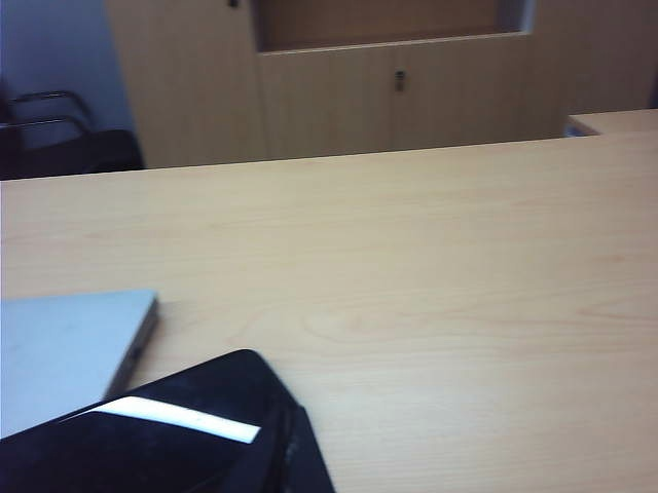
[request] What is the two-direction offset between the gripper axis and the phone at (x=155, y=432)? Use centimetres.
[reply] 9.0 cm left, 13.8 cm down
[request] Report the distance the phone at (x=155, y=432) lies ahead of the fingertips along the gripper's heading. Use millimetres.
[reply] 100 mm
